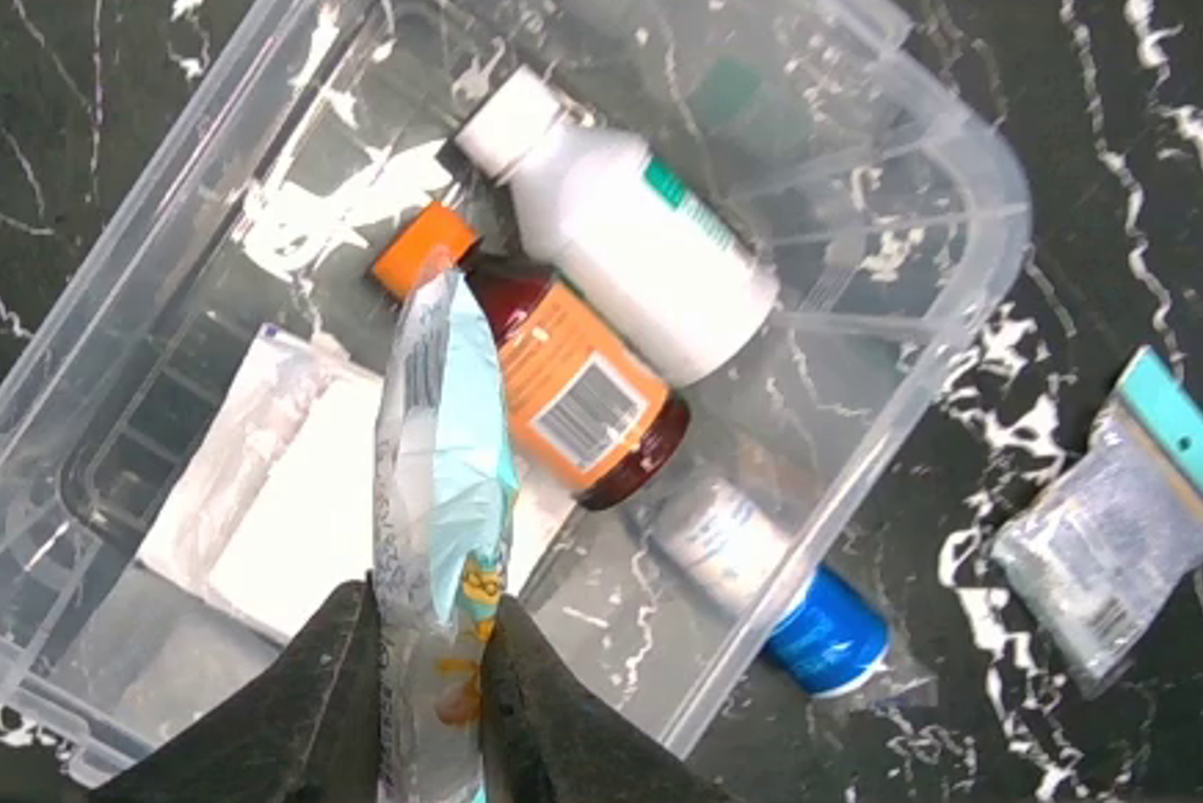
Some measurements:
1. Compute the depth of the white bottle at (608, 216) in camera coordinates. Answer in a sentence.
The white bottle at (608, 216) is at a depth of 30.0 cm.
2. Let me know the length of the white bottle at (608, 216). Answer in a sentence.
The span of the white bottle at (608, 216) along its longest direction is 10.0 cm.
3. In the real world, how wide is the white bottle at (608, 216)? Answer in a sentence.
Side to side, the width of the white bottle at (608, 216) is about 4.0 cm.
